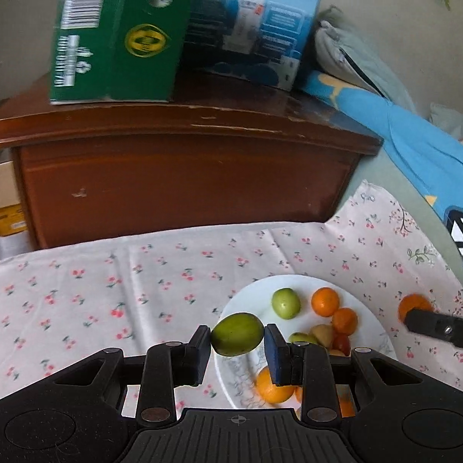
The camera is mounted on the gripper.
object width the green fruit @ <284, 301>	0.029 metres
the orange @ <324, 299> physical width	0.031 metres
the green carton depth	0.170 metres
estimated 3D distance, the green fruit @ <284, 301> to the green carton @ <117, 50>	0.284 metres
